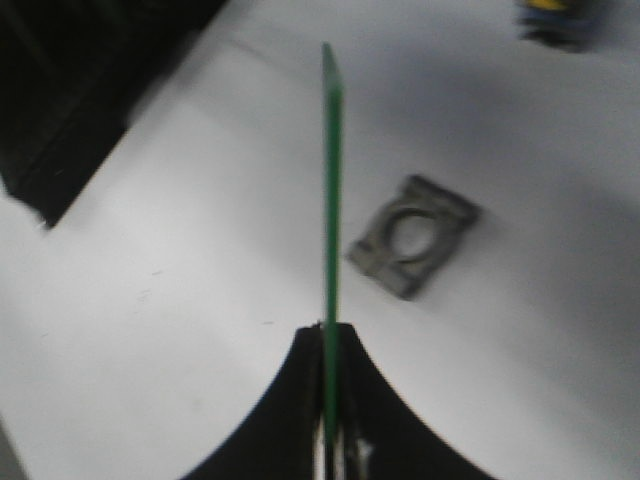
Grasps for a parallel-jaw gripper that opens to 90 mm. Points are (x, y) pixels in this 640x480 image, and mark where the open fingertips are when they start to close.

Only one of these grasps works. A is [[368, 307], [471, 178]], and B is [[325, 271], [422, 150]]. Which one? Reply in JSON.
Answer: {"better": "A", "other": "slips"}

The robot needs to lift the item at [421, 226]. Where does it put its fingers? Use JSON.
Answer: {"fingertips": [[368, 206], [462, 274]]}

